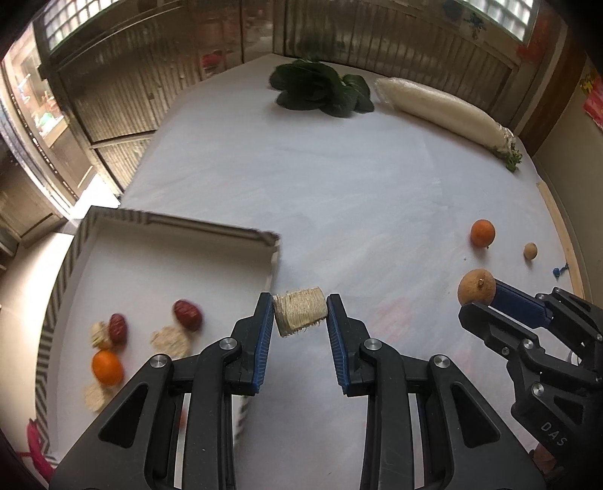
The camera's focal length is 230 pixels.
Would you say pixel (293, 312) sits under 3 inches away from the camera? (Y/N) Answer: N
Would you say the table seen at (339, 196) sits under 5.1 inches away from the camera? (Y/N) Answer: N
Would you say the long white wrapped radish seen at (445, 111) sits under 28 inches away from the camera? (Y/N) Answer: Y
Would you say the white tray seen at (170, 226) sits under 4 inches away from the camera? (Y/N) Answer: N
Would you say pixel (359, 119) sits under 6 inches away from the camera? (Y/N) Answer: N
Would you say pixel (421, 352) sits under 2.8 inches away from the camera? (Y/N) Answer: N
